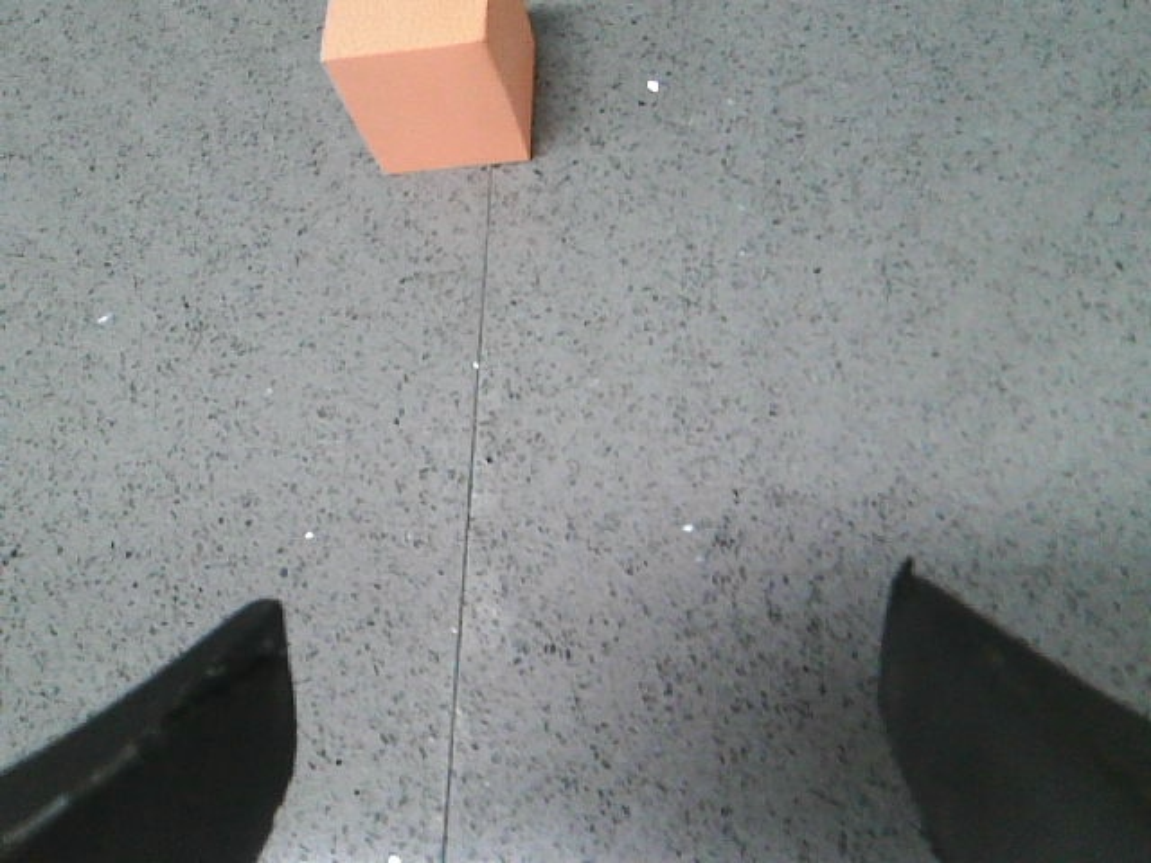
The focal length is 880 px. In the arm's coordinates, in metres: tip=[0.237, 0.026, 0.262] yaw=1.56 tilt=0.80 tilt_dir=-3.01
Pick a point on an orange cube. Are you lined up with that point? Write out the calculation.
Orange cube: at (434, 76)
Spot straight below the gripper: (673, 744)
Gap right in the picture ≈ -0.066 m
Gap up in the picture ≈ 0.214 m
Picture right, in the arm's axes = (cos(yaw), sin(yaw)) = (cos(1.56), sin(1.56)) = (0.011, 1.000)
Picture up, in the arm's axes = (-sin(yaw), cos(yaw)) = (-1.000, 0.011)
Move = gap right × picture right + gap up × picture up = -0.066 × (0.011, 1.000) + 0.214 × (-1.000, 0.011) = (-0.215, -0.064) m
Target = tip + move = (0.237, 0.026) + (-0.215, -0.064) = (0.022, -0.038) m
Length of the move = √((-0.215)² + (-0.064)²) = 0.224 m
Lined up (within 0.02 m)? 0.224 ≥ 0.02, so no
